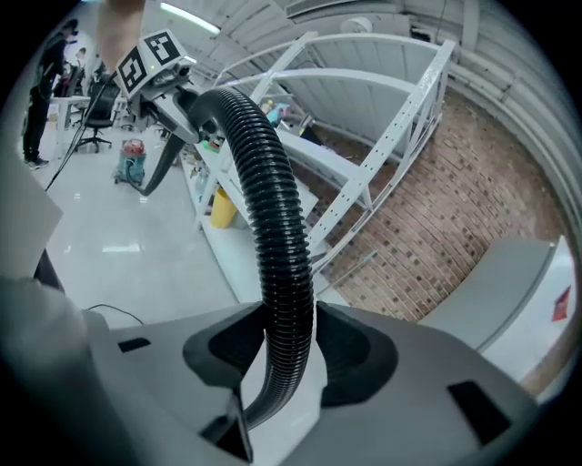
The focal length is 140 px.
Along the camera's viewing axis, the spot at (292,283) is 9.5 centimetres out.
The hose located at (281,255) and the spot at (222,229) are 117.8 centimetres apart.
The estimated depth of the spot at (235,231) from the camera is 121.1 centimetres.
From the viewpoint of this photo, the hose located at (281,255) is 9.4 centimetres away.
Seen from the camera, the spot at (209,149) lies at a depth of 136.7 centimetres.
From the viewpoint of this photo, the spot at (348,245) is 104.2 centimetres away.
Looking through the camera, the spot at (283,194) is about 9.4 centimetres away.
